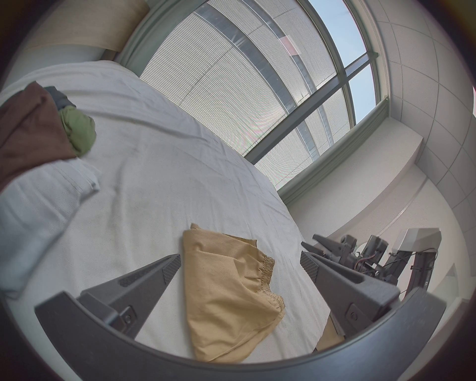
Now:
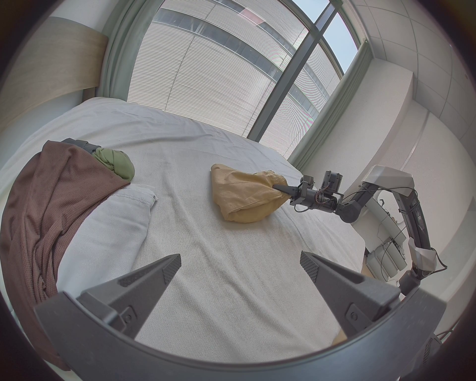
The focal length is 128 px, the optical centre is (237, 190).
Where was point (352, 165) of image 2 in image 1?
[338, 214]
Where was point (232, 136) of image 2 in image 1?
[229, 149]
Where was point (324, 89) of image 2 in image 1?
[331, 135]
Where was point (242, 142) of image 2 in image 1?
[237, 159]
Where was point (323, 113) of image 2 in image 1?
[323, 157]
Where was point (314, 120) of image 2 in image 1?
[313, 162]
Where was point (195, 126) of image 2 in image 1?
[194, 127]
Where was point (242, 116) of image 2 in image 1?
[246, 135]
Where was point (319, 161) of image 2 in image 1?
[307, 201]
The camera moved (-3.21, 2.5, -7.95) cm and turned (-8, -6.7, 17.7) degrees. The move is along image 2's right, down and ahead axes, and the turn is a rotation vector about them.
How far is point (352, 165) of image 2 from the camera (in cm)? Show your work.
In image 1: (338, 214)
Lens distortion: too large to triangulate
Depth by eye: about 142.5 cm
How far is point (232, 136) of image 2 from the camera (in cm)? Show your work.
In image 1: (229, 149)
Lens distortion: small
With the camera's turn undone = (229, 149) rotated by (8, 6.7, -17.7) degrees = (228, 131)
Parallax in y = 131 - 136 = -5 px, too small to triangulate
Depth by eye: about 107.8 cm
